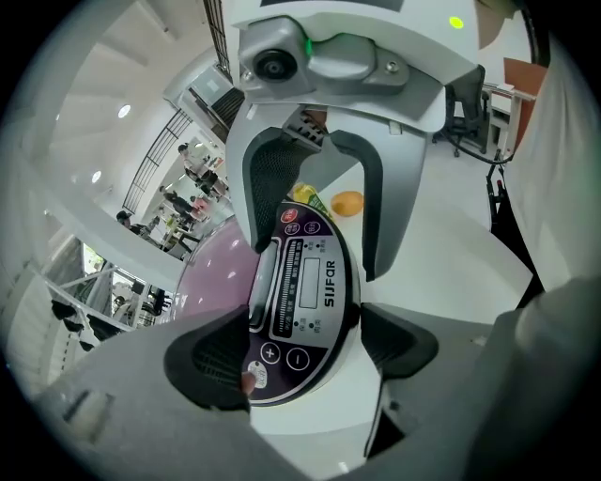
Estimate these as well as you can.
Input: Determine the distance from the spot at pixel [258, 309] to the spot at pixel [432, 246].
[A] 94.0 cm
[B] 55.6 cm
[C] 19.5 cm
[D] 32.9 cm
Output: [D] 32.9 cm
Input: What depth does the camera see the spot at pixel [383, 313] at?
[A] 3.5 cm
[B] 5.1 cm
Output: [B] 5.1 cm
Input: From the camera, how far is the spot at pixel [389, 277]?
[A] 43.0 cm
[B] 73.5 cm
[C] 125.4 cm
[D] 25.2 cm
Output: [D] 25.2 cm
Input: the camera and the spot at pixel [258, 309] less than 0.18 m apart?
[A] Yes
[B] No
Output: [A] Yes
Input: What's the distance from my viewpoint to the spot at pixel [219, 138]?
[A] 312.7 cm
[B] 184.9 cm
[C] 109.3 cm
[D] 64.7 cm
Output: [B] 184.9 cm
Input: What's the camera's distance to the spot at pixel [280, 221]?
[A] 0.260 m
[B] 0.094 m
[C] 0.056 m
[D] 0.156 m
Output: [D] 0.156 m
